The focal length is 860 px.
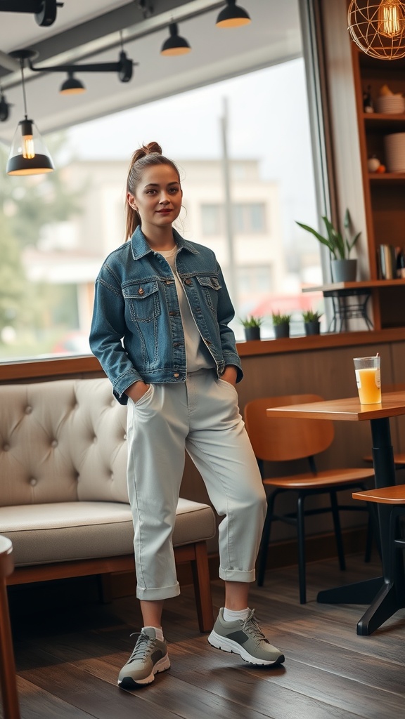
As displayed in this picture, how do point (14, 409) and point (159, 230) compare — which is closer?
point (159, 230)

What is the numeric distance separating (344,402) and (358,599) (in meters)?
0.70

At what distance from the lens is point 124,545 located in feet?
9.04

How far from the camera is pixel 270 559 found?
12.3 feet

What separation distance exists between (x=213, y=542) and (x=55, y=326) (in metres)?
1.25

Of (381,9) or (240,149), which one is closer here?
(381,9)

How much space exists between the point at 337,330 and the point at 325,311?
0.14 metres

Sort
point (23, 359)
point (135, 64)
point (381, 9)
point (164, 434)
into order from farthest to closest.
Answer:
point (135, 64)
point (23, 359)
point (381, 9)
point (164, 434)

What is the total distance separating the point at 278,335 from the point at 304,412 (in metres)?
1.18

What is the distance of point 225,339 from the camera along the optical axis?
2658 millimetres

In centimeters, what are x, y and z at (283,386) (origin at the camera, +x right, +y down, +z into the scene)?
(36, 12, 384)

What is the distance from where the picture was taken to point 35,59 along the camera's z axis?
418 centimetres

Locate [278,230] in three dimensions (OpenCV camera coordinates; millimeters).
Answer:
(385, -652, 4344)

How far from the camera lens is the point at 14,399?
326 cm

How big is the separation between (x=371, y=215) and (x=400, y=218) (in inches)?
12.9

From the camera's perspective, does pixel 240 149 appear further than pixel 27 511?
Yes

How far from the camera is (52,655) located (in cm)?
278

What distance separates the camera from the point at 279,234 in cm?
434

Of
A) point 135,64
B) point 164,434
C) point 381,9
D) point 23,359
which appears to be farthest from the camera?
point 135,64

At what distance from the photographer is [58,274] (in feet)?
13.2

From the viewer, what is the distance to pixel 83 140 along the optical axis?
405cm

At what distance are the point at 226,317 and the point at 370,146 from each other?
1962 mm

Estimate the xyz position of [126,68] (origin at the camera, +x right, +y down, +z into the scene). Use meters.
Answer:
(-0.37, -1.44, 4.24)
